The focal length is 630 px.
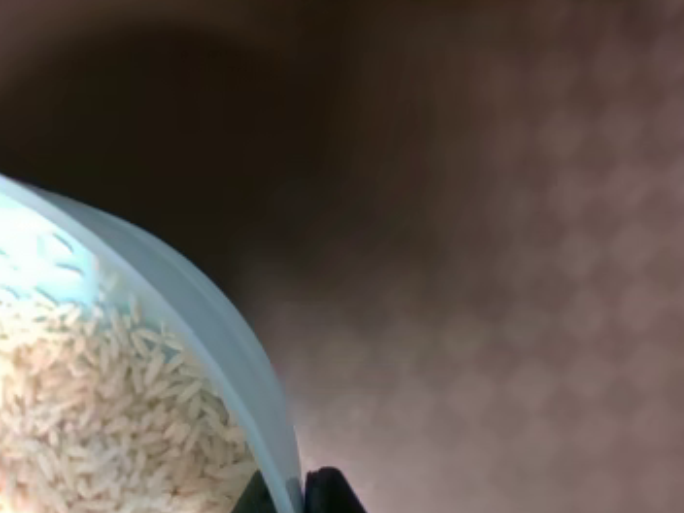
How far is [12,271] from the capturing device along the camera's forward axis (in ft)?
0.37

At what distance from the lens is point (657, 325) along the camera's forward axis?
19.1 centimetres

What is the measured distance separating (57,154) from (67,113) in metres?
0.01

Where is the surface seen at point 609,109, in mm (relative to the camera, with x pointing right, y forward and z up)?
(76, 189, 42)

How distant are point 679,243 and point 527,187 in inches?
1.89

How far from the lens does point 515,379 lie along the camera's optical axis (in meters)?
0.19

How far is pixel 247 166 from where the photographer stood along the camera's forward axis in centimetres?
17.7

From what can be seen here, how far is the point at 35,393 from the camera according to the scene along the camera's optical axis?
4.50 inches

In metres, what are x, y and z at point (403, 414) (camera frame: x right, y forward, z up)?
(0.017, 0.182, -0.046)

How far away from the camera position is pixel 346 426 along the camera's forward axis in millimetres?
180

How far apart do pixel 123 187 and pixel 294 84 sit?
56 mm

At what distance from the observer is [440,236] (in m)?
0.18

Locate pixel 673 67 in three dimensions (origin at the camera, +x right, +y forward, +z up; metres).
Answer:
(0.095, 0.191, 0.055)

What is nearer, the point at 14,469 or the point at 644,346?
the point at 14,469

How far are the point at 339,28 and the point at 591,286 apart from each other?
10.4 cm

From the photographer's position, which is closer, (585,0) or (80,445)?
(80,445)

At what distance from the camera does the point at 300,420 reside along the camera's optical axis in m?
0.18

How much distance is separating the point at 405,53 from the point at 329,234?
55 mm

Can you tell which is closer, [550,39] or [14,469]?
[14,469]

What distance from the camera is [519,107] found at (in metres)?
0.19

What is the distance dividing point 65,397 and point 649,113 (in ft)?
0.57
